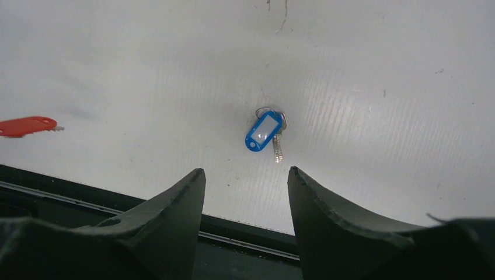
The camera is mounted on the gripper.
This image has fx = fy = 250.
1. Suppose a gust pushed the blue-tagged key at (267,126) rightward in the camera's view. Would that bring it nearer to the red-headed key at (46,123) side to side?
No
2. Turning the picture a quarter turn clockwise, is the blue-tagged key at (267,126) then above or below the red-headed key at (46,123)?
Below
